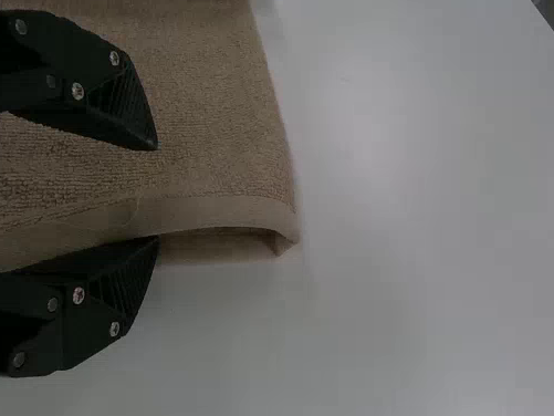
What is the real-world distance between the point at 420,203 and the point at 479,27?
0.819ft

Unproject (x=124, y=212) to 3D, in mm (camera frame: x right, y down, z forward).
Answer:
(-67, 2, 197)

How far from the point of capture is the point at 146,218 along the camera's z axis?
198 millimetres

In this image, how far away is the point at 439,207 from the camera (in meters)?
0.27

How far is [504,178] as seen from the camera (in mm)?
304

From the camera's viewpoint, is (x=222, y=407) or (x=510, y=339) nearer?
(x=222, y=407)

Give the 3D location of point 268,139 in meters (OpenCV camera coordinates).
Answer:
(-0.005, -0.038, 0.240)

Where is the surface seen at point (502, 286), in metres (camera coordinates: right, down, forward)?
(0.136, 0.047, 0.255)

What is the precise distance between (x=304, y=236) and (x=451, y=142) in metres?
0.15

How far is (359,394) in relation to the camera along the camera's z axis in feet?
0.66

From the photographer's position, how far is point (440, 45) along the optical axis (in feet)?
1.23

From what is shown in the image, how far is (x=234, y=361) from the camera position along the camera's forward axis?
0.20m

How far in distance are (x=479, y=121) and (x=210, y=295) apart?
253mm

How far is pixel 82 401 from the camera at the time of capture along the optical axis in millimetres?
175

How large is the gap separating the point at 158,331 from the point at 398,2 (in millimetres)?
356

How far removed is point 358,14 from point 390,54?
5.0 centimetres

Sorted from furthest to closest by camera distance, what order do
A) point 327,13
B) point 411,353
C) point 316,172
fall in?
1. point 327,13
2. point 316,172
3. point 411,353

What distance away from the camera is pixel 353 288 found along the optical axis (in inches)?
9.01

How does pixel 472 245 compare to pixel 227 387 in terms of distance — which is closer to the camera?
pixel 227 387

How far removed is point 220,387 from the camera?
189 millimetres

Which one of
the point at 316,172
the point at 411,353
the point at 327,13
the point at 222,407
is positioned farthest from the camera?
the point at 327,13

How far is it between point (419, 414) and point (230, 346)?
9.5 cm

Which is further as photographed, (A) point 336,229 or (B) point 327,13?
(B) point 327,13
